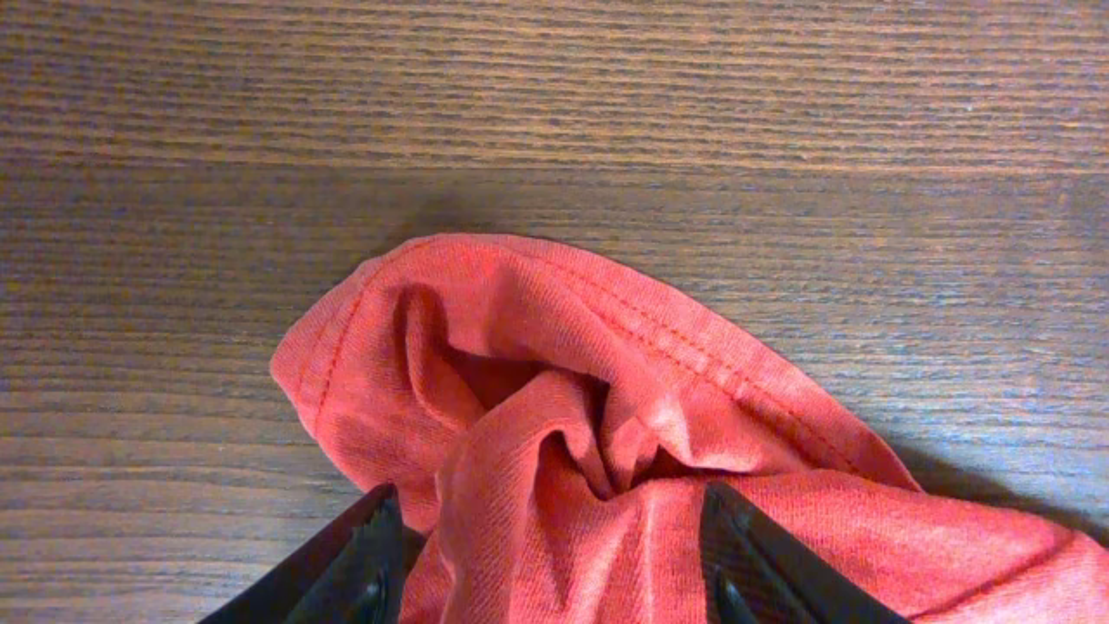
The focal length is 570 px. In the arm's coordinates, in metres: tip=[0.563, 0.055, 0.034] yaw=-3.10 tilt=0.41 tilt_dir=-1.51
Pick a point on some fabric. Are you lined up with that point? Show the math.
Fabric: at (510, 380)
Spot straight below the gripper: (553, 477)
Error right in the picture ≈ -0.010 m
Error up in the picture ≈ 0.017 m
Picture right, in the arm's axes = (cos(yaw), sin(yaw)) = (cos(-3.10), sin(-3.10)) = (-0.999, -0.042)
Picture up, in the arm's axes = (-sin(yaw), cos(yaw)) = (0.042, -0.999)
Move = error right × picture right + error up × picture up = -0.010 × (-0.999, -0.042) + 0.017 × (0.042, -0.999) = (0.011, -0.017) m
New position = tip + move = (0.563, 0.055) + (0.011, -0.017) = (0.574, 0.038) m
Length of the move = √(0.011² + (-0.017)²) = 0.02025 m
Lined up (within 0.02 m)? 0.02025 ≥ 0.02, so no
